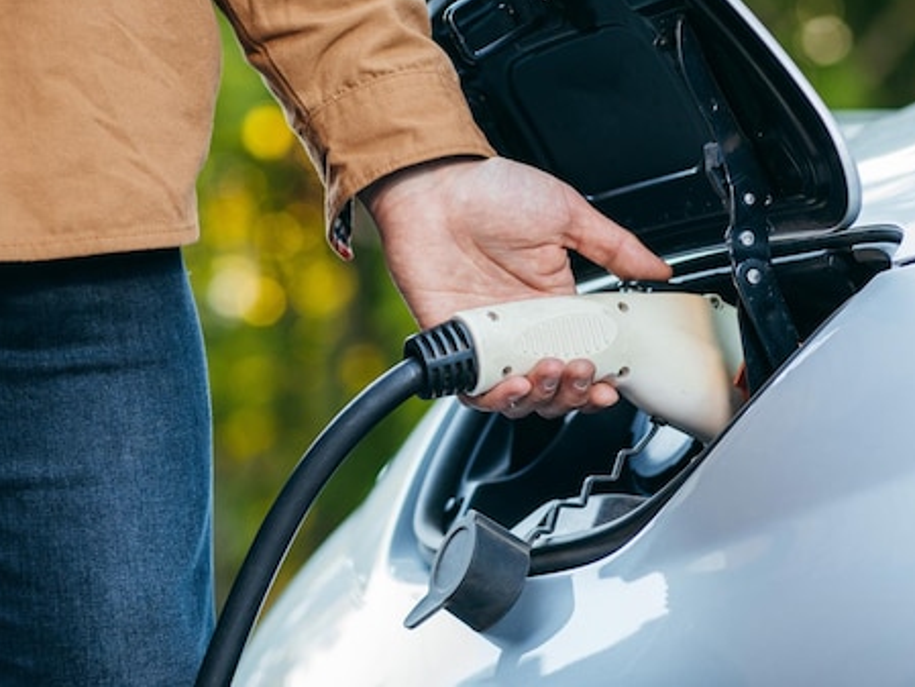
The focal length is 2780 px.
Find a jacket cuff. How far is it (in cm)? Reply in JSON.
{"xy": [386, 137], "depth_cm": 170.9}
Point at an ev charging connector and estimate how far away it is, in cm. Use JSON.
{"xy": [620, 349], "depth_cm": 174.6}
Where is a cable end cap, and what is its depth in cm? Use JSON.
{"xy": [475, 573], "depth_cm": 164.1}
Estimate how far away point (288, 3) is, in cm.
171.6
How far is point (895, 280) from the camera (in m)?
1.604
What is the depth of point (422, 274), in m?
1.744
